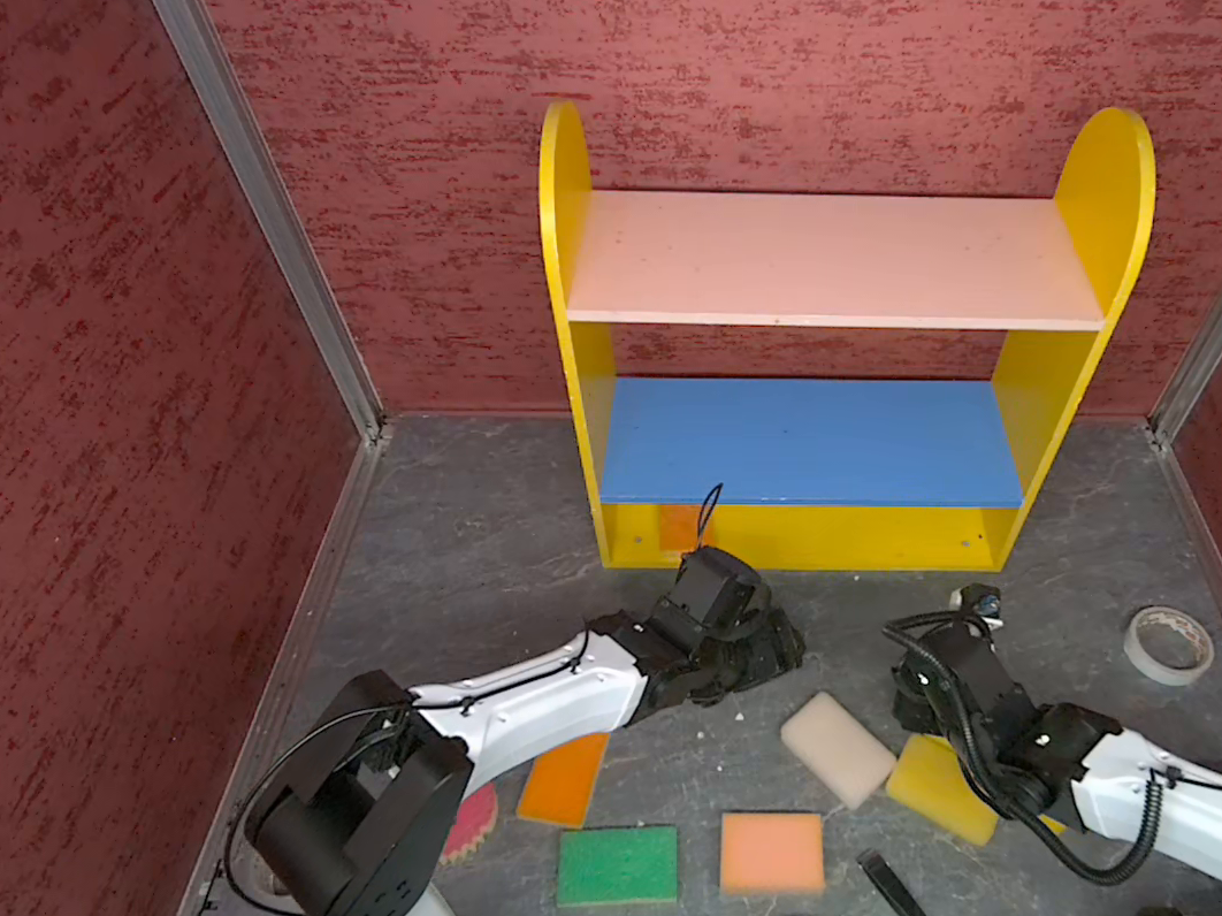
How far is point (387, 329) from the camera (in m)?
1.16
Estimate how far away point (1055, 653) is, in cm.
99.9
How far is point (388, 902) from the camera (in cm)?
46.9
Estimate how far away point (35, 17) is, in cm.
67.0
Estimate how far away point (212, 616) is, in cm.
90.0
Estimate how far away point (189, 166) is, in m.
0.87
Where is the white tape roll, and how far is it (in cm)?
(1163, 646), 100.1 cm
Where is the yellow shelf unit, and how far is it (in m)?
(824, 476), 0.928 m
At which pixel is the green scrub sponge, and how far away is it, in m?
(596, 864), 0.823 m
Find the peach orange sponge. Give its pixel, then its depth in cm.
(757, 853), 82.0 cm
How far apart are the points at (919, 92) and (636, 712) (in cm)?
70.8
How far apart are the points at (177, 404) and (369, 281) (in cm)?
32.6
